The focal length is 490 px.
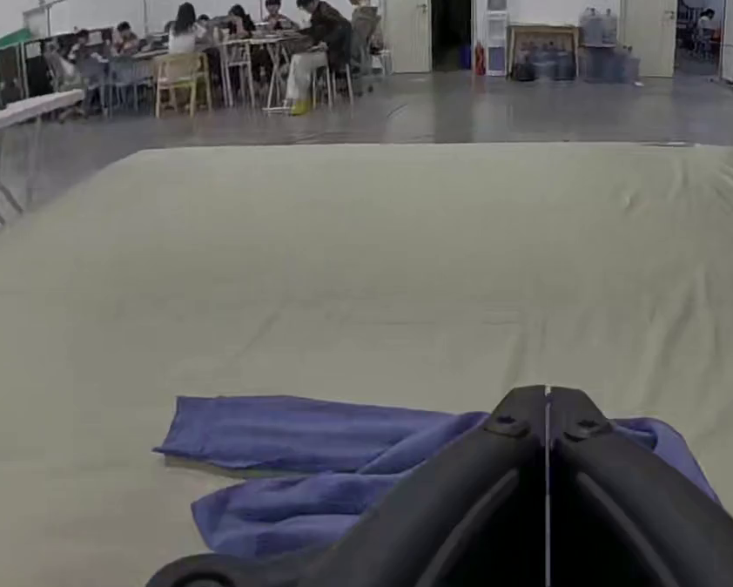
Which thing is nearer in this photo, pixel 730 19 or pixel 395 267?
pixel 395 267

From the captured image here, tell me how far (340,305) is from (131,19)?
9.425 meters

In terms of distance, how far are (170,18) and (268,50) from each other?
3662 mm

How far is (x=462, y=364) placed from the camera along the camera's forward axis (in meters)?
0.527

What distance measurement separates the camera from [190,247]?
2.897ft

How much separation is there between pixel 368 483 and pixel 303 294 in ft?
1.170

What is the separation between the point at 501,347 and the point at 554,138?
329.1cm

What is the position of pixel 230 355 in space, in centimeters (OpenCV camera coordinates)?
(-16.6, 7.7, 60.0)

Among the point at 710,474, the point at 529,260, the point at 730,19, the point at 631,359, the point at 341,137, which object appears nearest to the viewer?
the point at 710,474

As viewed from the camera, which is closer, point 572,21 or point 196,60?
point 196,60

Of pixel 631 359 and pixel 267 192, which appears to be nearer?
pixel 631 359

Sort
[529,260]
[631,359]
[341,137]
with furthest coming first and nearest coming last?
[341,137], [529,260], [631,359]

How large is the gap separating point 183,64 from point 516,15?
15.017 feet

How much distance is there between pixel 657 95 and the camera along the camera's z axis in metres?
4.647

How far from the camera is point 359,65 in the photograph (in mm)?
5309

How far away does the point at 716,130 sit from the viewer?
3310 millimetres

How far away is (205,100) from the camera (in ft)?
18.462

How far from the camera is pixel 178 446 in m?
0.476

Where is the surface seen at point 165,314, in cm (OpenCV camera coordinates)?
(-28.9, 3.9, 69.5)

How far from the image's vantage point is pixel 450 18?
21.733 ft

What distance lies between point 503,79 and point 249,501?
6.545 m

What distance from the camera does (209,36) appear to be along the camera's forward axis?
17.532ft

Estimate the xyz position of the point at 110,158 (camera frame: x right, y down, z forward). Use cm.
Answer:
(-230.3, -99.8, 400.0)
